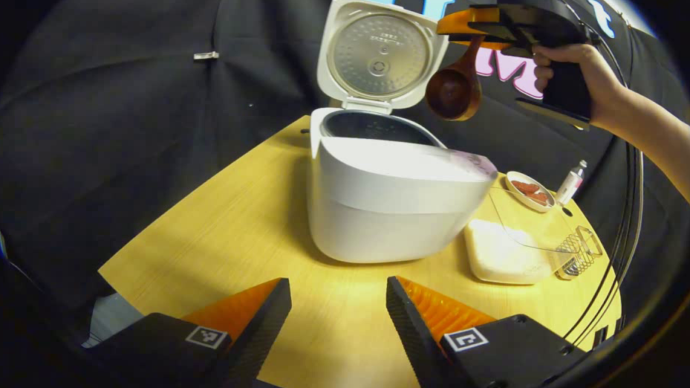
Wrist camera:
[INFO] farther of the pale wood-grain table located at (x=247, y=229) and the smooth white rice cooker located at (x=392, y=203): the pale wood-grain table
[INFO] estimated depth of pixel (x=357, y=235): 26.6 centimeters
[INFO] the small oval dish located at (x=529, y=190) depth (from camera): 60.1 centimeters
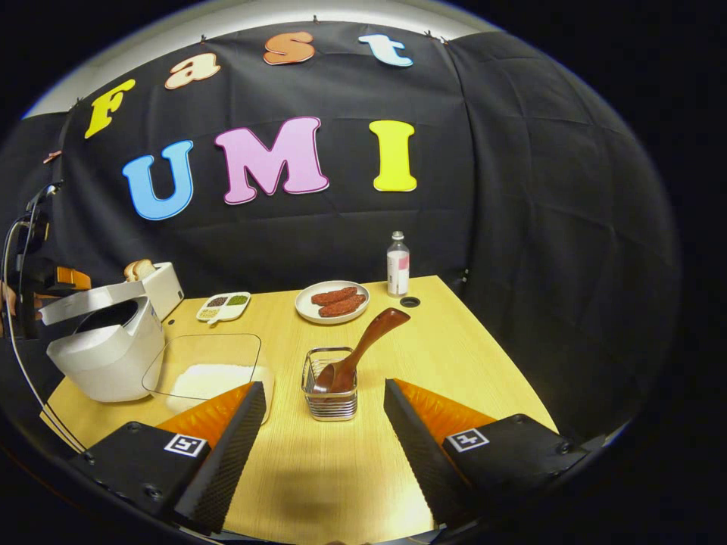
[INFO] farther of the wooden spoon located at (x=362, y=348) and the bottle located at (x=397, y=264): the bottle
[INFO] estimated depth of pixel (x=263, y=340): 51.8 centimeters
[INFO] pixel (x=392, y=205) depth (from camera): 82.7 centimeters
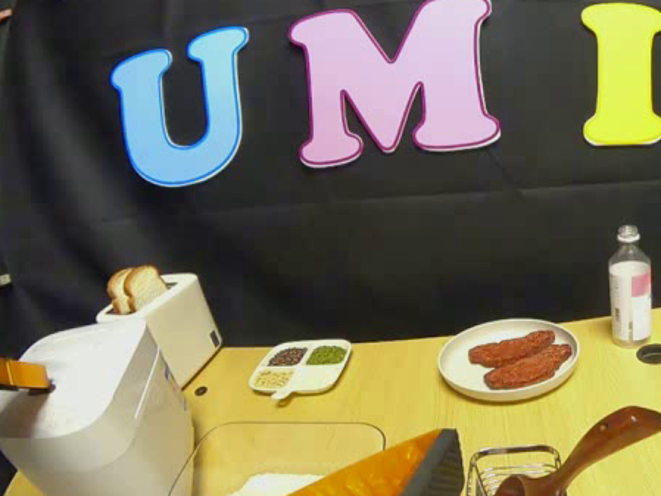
[INFO] farther of pixel (x=610, y=143) and pixel (x=514, y=492): pixel (x=610, y=143)
[INFO] estimated depth of pixel (x=408, y=193): 81.8 centimeters
[INFO] pixel (x=395, y=456) depth (from camera): 13.2 centimeters
